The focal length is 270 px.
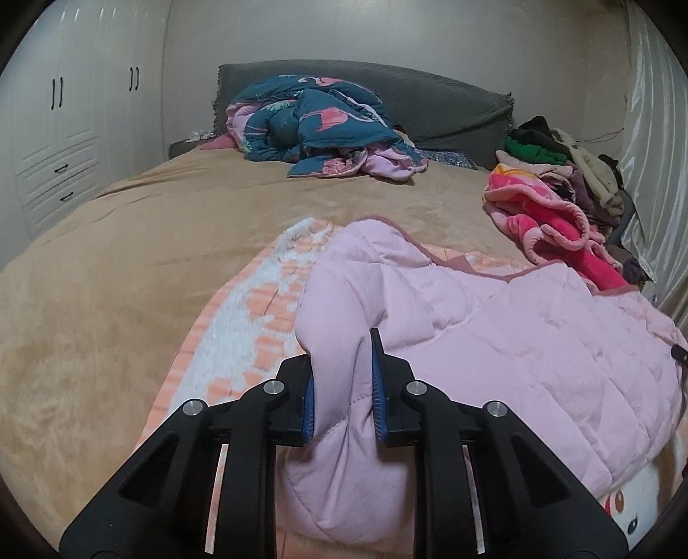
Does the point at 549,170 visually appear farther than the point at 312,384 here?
Yes

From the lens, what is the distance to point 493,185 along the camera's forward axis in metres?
0.706

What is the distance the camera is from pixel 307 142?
0.851 metres

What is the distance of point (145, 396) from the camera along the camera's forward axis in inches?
7.54

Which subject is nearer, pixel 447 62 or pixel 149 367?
pixel 149 367

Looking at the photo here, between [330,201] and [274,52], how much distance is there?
1.792 metres

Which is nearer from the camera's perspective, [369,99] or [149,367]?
[149,367]

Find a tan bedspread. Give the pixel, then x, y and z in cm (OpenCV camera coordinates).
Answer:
(129,266), at (-38.6, -1.3, 36.1)

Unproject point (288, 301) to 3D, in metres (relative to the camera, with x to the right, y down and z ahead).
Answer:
(-0.070, 0.035, 0.332)

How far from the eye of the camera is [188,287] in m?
0.336

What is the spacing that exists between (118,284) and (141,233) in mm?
193

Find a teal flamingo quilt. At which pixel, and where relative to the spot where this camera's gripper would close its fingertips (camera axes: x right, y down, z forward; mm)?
(309, 125), offset (-123, -572, 715)

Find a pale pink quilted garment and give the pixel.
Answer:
(494,344)

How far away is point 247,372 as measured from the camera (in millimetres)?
239

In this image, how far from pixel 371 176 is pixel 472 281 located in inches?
29.47

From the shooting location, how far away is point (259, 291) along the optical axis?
1.110 ft

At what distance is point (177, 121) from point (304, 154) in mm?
1867

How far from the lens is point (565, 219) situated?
19.59 inches

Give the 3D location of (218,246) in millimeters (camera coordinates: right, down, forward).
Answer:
(-226, -49, 440)

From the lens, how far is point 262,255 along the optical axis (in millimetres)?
412
